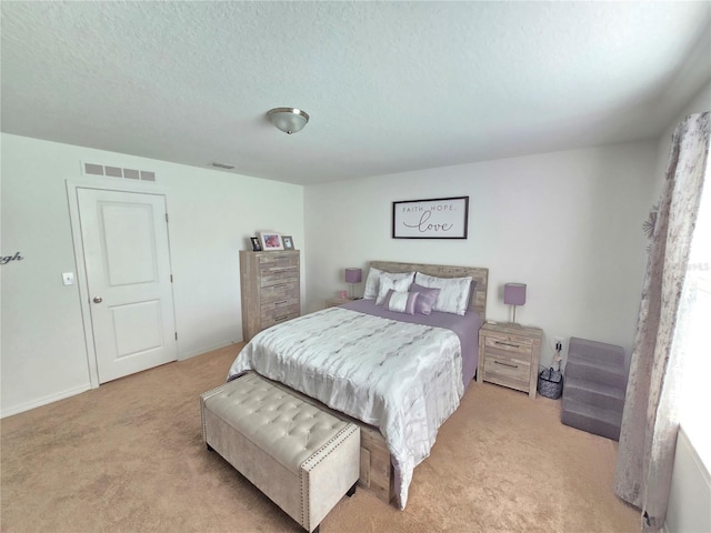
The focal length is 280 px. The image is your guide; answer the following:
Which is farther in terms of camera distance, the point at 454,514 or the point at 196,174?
the point at 196,174

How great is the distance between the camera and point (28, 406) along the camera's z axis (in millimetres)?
2447

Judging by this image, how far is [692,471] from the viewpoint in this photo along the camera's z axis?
118 centimetres

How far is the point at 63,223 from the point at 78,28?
222 cm

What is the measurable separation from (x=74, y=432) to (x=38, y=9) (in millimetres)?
2728

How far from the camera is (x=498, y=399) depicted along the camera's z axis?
104 inches

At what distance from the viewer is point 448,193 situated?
3.41 meters

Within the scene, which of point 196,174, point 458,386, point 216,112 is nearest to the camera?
point 216,112

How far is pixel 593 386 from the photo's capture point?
2291 millimetres

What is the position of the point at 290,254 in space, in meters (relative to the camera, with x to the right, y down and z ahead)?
(-1.00, -0.18, 4.25)

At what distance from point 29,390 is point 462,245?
14.8 ft

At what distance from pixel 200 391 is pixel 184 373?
0.53m

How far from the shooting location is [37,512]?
1.55 meters

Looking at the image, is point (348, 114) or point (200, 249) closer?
point (348, 114)

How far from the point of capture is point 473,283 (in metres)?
3.25

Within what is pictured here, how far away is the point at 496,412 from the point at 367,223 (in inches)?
110

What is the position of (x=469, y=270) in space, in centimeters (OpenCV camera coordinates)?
(135, 5, 329)

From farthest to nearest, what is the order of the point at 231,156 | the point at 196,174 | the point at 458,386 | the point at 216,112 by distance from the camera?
the point at 196,174, the point at 231,156, the point at 458,386, the point at 216,112

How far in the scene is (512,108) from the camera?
5.97 ft

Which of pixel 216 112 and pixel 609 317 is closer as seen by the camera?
pixel 216 112

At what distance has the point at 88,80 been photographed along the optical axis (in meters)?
1.50

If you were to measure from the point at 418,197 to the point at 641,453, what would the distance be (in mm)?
2967

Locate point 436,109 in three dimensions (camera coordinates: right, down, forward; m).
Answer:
(0.54, -1.05, 1.84)
